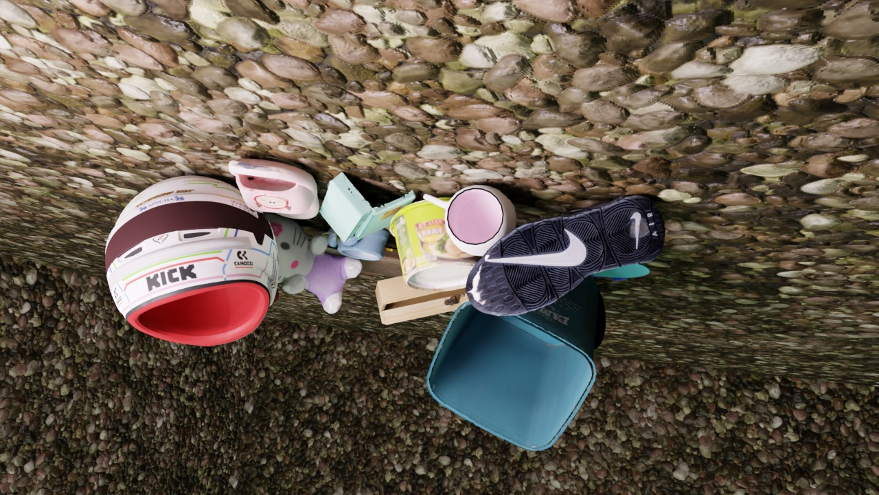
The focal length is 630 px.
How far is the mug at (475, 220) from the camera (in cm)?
80.6
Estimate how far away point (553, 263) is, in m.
0.75
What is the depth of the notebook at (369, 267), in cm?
128.1
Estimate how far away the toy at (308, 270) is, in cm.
115.2
